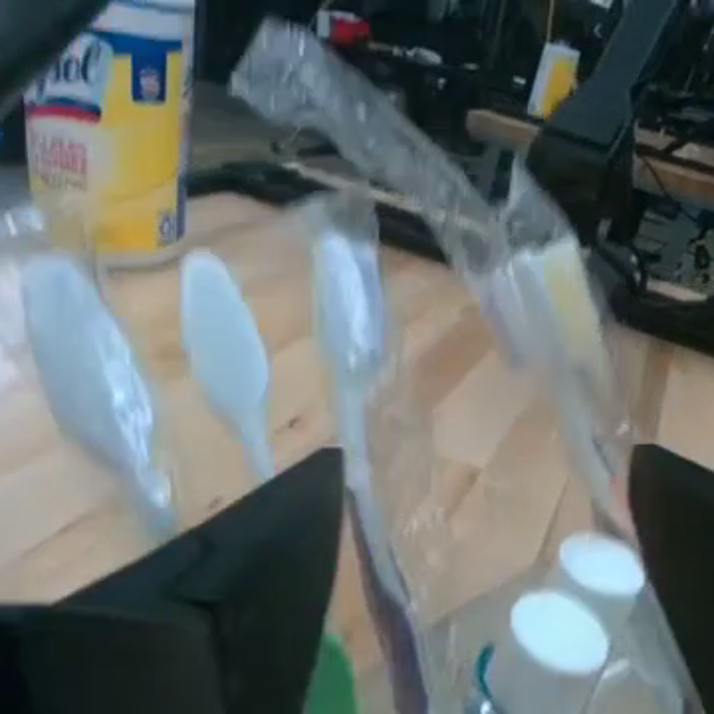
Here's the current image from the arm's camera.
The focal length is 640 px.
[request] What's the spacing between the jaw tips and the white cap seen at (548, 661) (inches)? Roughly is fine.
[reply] 3
